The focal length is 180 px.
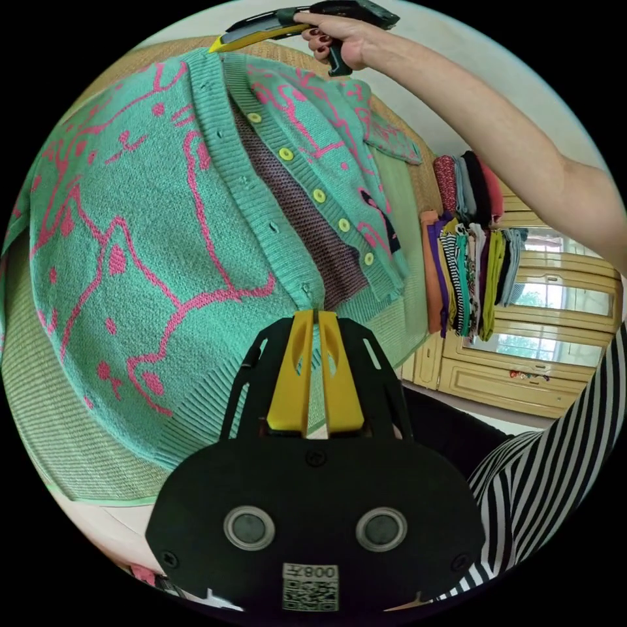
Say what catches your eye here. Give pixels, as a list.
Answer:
- green cardigan sweater (164, 248)

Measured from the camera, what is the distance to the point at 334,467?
0.04m

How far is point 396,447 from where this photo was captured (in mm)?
47

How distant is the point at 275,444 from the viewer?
50 mm

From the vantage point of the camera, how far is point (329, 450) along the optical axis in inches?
1.90
